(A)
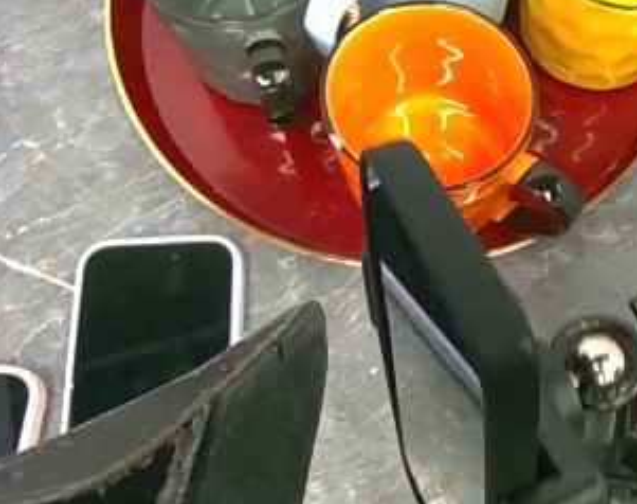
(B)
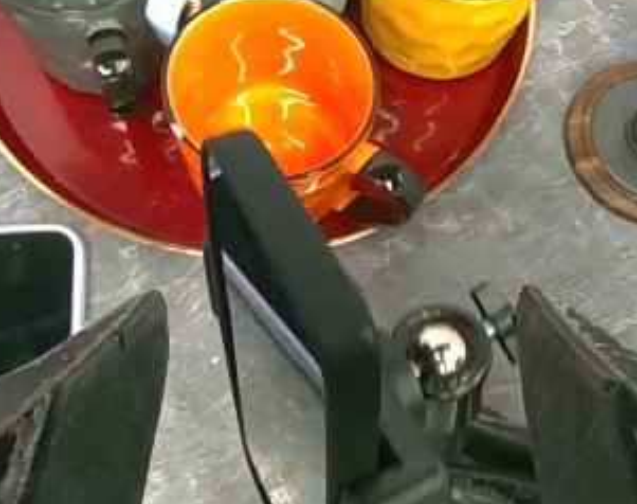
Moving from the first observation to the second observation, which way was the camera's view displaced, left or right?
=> right
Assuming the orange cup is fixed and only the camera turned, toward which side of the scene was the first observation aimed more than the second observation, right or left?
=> left
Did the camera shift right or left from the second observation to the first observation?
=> left
